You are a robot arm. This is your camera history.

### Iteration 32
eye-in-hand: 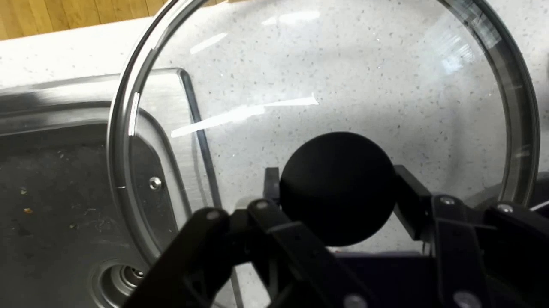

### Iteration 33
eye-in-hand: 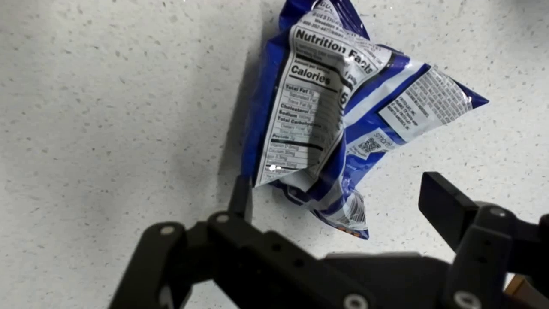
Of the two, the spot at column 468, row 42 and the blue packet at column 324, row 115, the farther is the spot at column 468, row 42.
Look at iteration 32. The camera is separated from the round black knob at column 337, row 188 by 5.8 inches.
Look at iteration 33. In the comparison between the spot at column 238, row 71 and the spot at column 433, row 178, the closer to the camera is the spot at column 433, row 178.
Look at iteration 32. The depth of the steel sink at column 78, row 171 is 17.2 inches.
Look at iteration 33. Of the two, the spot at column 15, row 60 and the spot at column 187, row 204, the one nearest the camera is the spot at column 15, row 60.
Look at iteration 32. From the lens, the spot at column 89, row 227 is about 18.4 inches away.
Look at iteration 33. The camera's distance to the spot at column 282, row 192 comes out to 9.5 inches.
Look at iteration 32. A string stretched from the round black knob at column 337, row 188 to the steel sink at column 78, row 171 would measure 16.6 inches.
